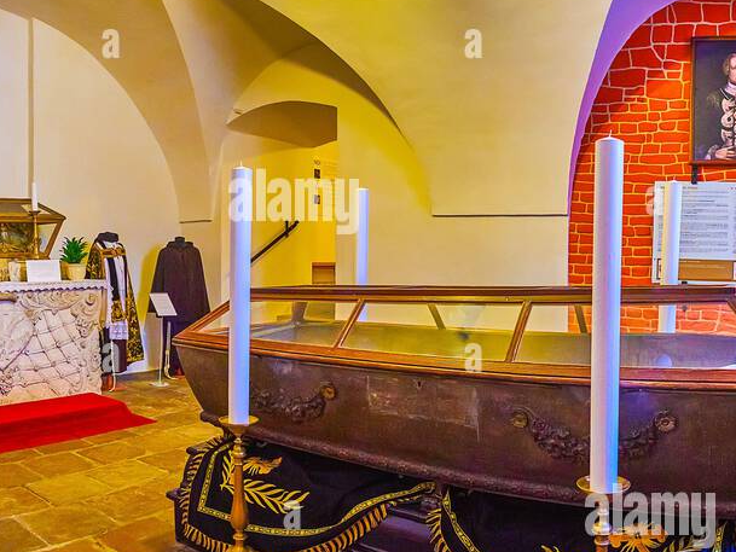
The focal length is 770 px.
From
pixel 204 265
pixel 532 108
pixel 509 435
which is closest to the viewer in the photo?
pixel 509 435

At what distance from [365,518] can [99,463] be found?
8.29 ft

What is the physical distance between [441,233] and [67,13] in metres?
3.94

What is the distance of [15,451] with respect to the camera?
4.71m

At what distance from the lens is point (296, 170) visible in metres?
9.92

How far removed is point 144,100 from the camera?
745cm

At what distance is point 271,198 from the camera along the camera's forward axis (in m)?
9.86

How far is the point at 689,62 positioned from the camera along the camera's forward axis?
583 cm

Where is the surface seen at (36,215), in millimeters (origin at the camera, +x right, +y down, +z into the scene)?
(-2938, -536, 6546)

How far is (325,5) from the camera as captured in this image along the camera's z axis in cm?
580

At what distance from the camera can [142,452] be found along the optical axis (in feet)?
15.6

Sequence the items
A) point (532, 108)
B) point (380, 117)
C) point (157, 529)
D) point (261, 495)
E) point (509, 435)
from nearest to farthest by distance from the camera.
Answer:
point (509, 435)
point (261, 495)
point (157, 529)
point (532, 108)
point (380, 117)

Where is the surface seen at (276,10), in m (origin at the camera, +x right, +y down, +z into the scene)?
(-0.75, -2.13, 6.09)

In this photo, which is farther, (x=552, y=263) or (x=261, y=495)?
(x=552, y=263)

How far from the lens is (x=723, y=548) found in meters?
2.23

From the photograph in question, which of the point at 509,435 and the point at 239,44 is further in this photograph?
the point at 239,44

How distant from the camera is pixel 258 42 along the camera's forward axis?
7035 millimetres

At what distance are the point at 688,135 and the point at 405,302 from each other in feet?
13.1

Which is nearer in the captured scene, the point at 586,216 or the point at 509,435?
the point at 509,435

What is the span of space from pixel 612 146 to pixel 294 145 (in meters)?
7.23

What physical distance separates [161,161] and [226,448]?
528 centimetres

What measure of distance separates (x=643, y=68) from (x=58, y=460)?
4.90 m

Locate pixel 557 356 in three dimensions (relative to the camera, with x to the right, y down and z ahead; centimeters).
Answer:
(66, 28, 282)
